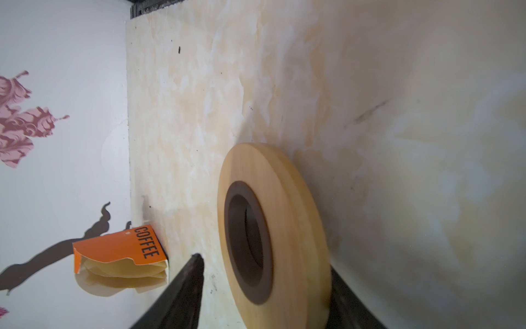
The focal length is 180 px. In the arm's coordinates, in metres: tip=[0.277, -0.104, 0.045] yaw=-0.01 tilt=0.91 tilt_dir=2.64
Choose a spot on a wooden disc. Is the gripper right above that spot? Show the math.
Wooden disc: at (285, 222)
Spot straight below the gripper: (292, 238)
Offset right in the image ≈ 0.025 m (measured in the arm's xy plane; from this camera angle, the point appears left of the landing spot)
Offset up in the image ≈ 0.029 m
Image right, in the arm's axes = (cos(yaw), sin(yaw)) = (cos(-0.01), sin(-0.01)) = (1.000, -0.010)
Image up, in the arm's axes = (-sin(yaw), cos(yaw)) = (0.010, 1.000)
Move = offset right × image right + offset up × image up = 0.025 × (1.000, -0.010) + 0.029 × (0.010, 1.000) = (0.025, 0.029) m
New position = tip + move = (0.277, -0.104) + (0.025, 0.029) = (0.302, -0.075) m
Distance to move = √(0.025² + 0.029²) = 0.038 m
Lined up (within 0.02 m)? 0.038 ≥ 0.02, so no
